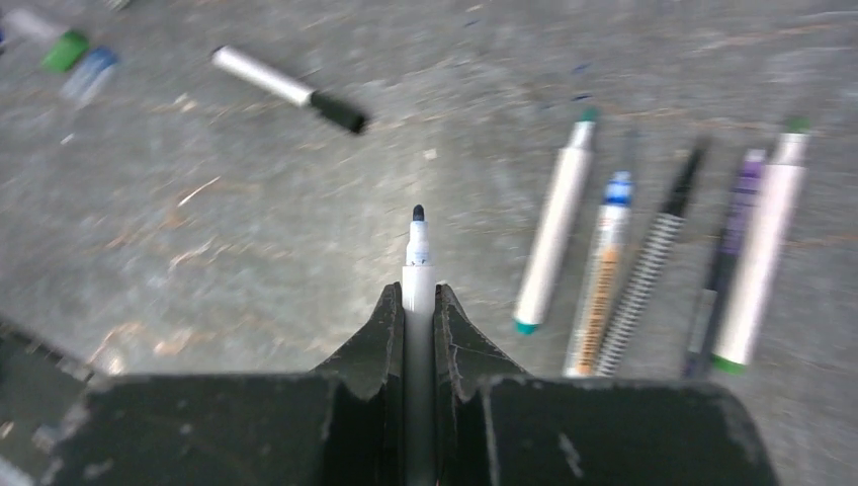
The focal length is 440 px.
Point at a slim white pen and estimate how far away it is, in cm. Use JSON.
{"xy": [573, 159], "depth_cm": 20.4}
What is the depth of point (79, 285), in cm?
32.0
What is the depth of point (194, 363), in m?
0.295
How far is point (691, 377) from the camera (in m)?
0.203
